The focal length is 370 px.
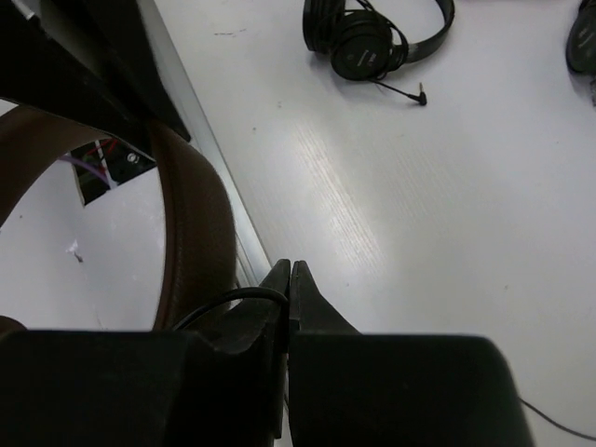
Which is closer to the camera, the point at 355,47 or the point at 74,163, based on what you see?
the point at 355,47

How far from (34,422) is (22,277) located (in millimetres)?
482

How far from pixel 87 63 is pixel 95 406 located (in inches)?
4.52

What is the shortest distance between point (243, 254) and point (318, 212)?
91 mm

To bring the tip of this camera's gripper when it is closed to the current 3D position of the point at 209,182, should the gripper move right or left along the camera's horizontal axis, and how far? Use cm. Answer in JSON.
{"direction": "left", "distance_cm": 3.1}

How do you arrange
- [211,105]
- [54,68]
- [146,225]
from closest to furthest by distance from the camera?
1. [54,68]
2. [146,225]
3. [211,105]

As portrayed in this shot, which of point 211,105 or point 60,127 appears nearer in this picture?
point 60,127

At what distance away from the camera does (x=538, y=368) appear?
12.83 inches

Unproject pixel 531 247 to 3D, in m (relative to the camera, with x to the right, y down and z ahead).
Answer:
(0.218, 0.026, 0.351)

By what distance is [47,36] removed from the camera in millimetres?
87

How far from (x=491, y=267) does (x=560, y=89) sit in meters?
0.21

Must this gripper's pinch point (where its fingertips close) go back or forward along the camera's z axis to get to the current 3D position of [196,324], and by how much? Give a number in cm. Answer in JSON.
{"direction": "back", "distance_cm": 3.2}

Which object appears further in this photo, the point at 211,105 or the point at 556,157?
the point at 211,105

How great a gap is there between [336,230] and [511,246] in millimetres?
171

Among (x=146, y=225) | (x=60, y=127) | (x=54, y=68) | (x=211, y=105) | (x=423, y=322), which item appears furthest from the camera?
(x=211, y=105)

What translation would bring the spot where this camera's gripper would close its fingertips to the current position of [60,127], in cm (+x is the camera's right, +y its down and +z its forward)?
(-11.1, -6.4, 2.3)

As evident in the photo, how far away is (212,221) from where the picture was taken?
0.14 m

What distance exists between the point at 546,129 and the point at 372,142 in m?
0.18

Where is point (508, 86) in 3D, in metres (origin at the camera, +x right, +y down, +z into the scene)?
(0.220, -0.146, 0.392)

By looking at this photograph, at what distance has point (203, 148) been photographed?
0.42 metres

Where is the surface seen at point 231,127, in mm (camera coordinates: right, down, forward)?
(-86, -108, 422)

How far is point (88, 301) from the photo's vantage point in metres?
0.39

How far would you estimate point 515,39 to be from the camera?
0.40 meters

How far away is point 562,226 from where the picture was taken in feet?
1.15

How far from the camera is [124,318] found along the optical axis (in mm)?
377

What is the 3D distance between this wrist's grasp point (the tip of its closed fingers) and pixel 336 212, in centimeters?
23.8

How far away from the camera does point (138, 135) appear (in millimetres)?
133
